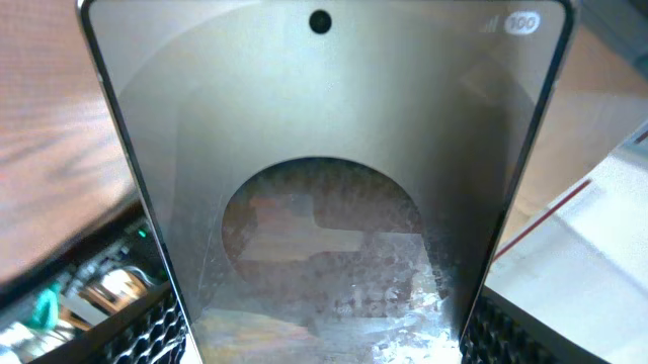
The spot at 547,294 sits 109 inches from the camera.
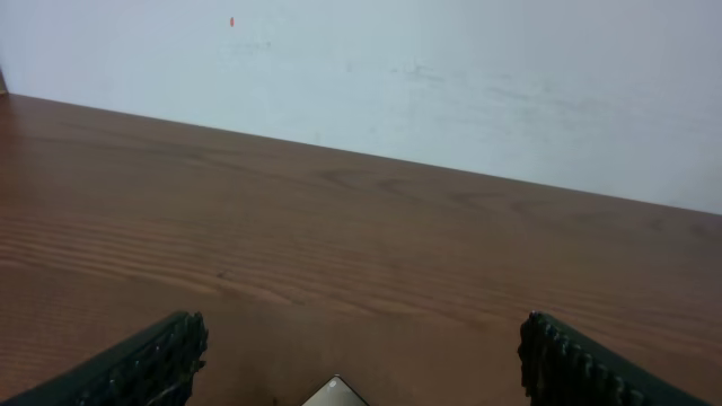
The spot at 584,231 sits 21 inches from the camera.
